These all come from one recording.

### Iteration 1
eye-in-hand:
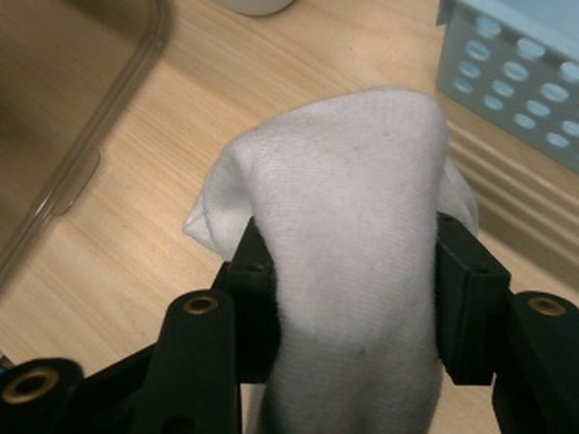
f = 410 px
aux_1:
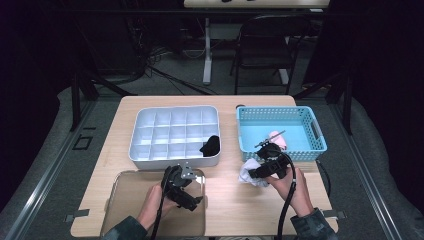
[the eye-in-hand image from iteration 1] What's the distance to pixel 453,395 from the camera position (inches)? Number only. 7.0
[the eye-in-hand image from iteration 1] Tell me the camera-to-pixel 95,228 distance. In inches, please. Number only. 8.9

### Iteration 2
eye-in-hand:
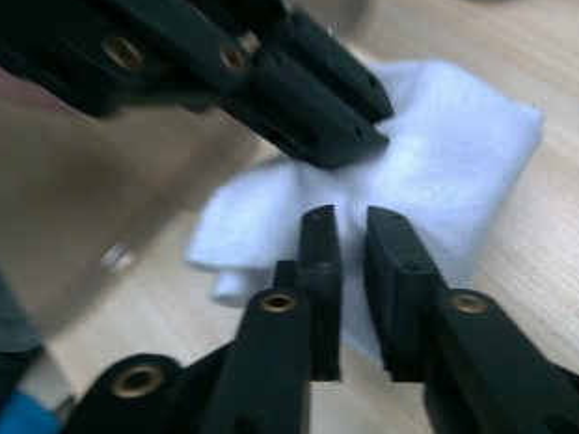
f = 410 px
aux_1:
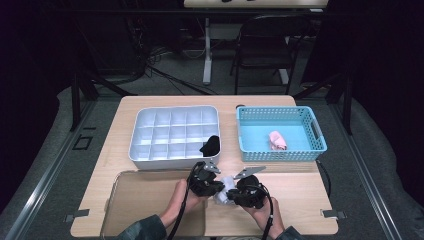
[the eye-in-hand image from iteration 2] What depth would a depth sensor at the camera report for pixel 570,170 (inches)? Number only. 5.3
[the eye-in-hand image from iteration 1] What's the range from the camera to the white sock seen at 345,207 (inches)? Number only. 3.2
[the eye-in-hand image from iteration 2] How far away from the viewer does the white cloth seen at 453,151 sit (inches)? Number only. 3.4
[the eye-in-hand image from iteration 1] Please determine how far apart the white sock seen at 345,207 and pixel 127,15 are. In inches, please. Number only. 8.6
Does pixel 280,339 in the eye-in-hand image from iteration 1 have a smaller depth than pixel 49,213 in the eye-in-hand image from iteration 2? Yep
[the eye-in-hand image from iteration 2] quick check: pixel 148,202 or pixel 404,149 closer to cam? pixel 404,149
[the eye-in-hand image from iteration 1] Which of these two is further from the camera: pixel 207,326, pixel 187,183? pixel 187,183
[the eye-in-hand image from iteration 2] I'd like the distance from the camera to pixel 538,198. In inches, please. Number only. 5.3
